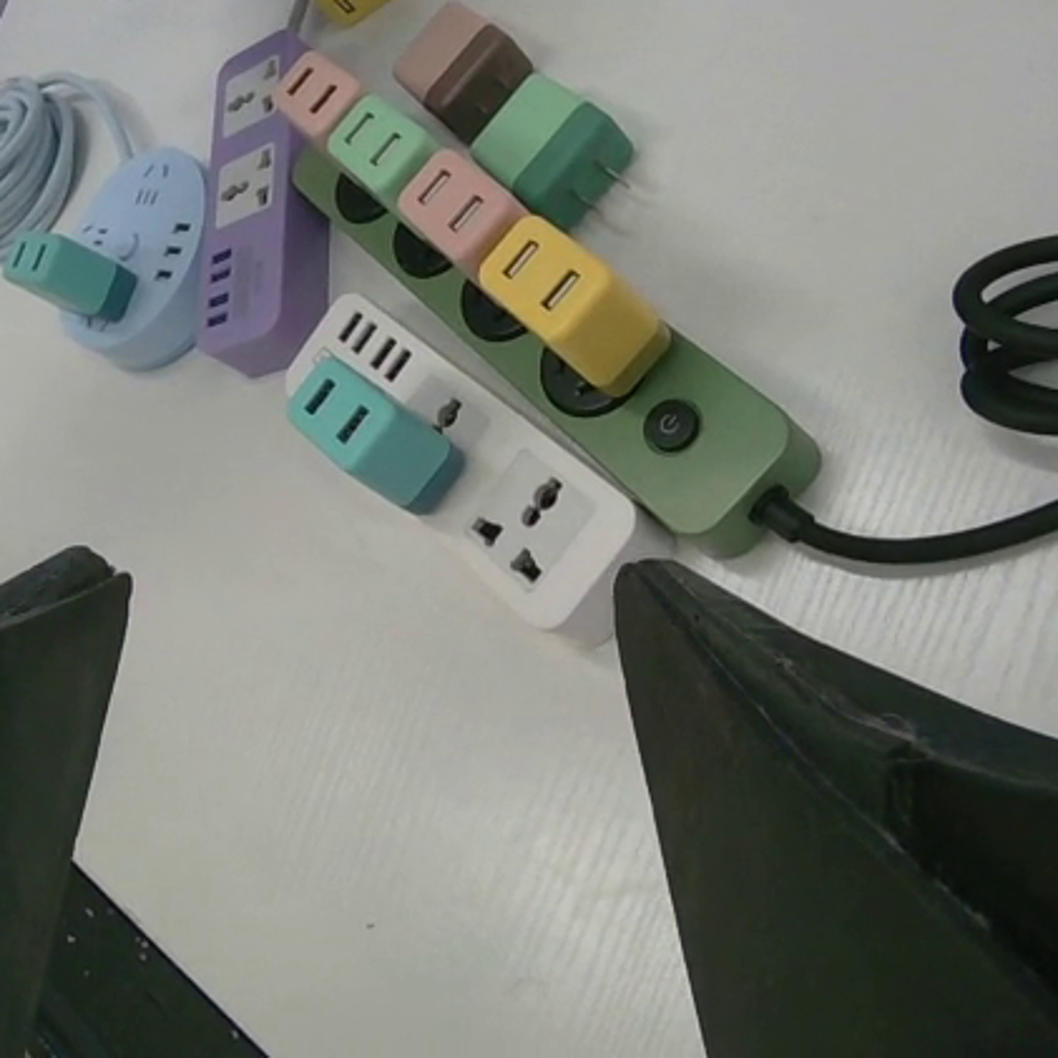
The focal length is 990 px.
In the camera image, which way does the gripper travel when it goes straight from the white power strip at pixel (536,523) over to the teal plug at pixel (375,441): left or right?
left
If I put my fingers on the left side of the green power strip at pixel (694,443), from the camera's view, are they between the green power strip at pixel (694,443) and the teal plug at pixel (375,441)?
yes
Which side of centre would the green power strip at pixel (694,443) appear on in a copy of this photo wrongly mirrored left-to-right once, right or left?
left
